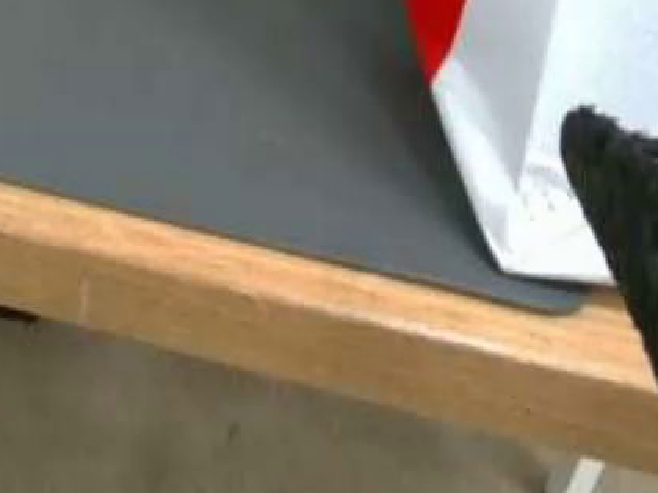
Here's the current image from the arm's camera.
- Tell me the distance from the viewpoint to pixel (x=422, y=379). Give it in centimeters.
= 24.0
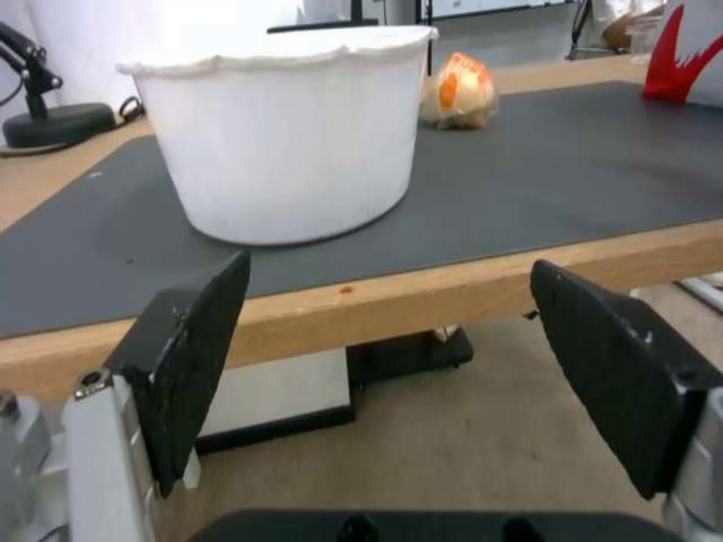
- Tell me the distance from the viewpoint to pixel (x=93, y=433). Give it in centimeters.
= 6.7
